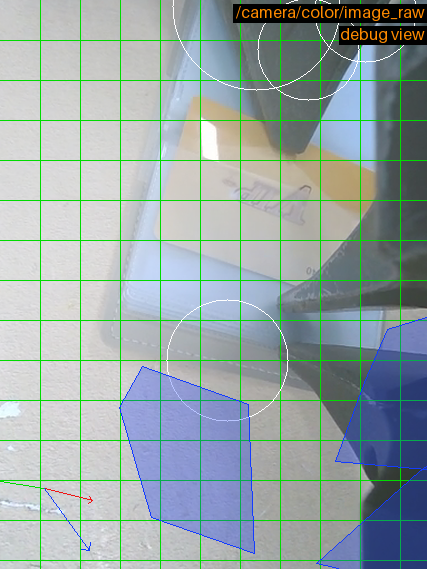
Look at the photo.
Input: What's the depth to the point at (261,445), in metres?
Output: 0.145
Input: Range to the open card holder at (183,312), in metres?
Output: 0.147
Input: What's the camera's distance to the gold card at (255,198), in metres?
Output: 0.157
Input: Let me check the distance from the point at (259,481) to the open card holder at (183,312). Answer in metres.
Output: 0.062
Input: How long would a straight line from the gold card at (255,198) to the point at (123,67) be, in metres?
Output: 0.073
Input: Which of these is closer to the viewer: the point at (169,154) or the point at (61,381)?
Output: point at (61,381)
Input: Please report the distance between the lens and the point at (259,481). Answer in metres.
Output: 0.142
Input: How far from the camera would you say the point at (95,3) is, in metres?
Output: 0.173
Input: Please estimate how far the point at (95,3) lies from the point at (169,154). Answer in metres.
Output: 0.073
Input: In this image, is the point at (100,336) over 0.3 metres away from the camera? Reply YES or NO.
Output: NO
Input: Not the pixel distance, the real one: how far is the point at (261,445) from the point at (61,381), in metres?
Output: 0.069
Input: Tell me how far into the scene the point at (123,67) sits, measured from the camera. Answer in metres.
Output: 0.169
